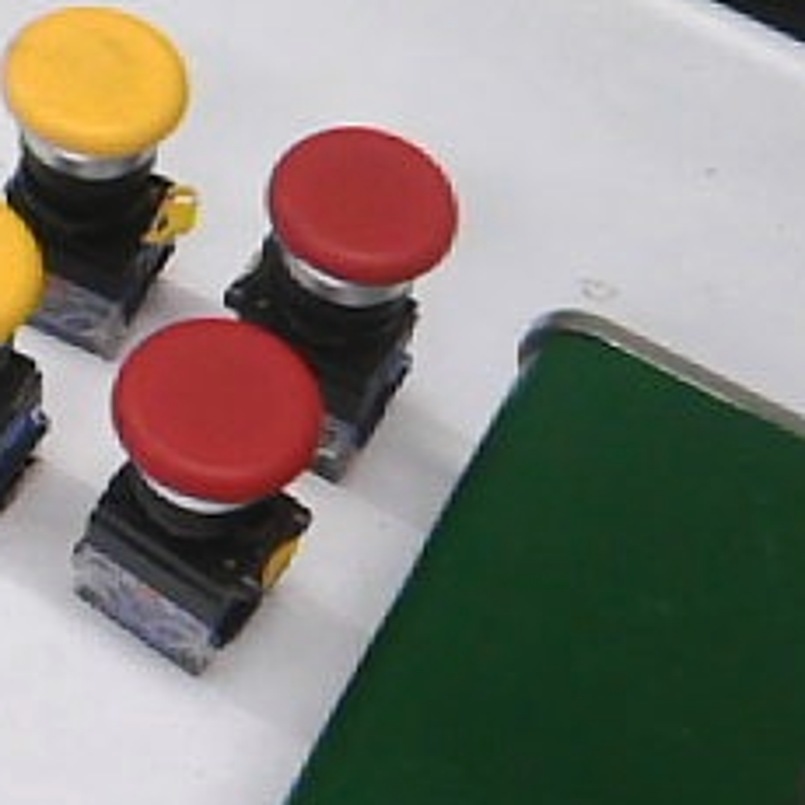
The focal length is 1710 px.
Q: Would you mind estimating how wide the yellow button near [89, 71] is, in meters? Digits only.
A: 0.037
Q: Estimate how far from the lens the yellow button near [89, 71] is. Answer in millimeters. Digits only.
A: 343
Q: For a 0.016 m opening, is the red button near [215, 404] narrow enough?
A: no
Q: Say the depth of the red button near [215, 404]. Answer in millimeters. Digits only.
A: 306
